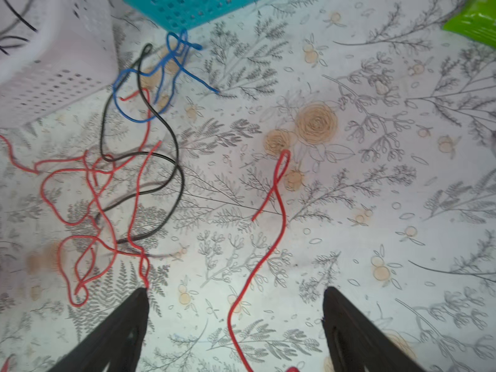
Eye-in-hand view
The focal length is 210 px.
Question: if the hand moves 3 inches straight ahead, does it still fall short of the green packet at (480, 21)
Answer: Yes.

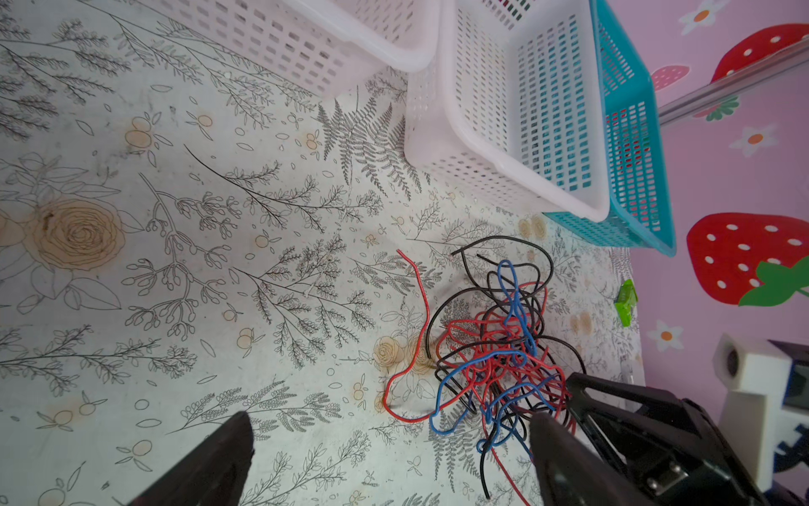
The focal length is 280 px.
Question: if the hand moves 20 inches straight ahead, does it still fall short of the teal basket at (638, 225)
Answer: No.

